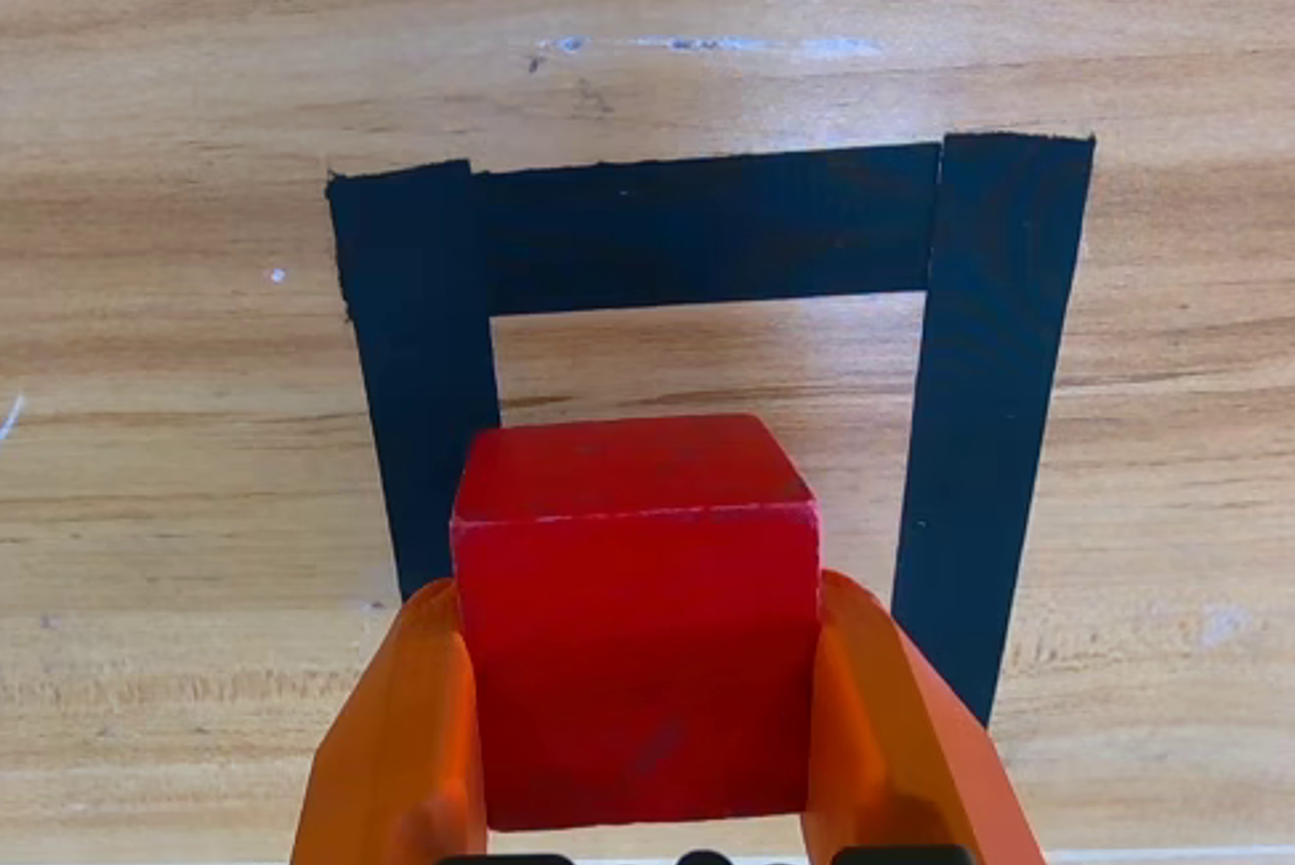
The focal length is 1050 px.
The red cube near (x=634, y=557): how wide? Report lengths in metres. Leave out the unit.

0.040

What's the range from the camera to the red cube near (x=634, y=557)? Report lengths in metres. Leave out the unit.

0.115

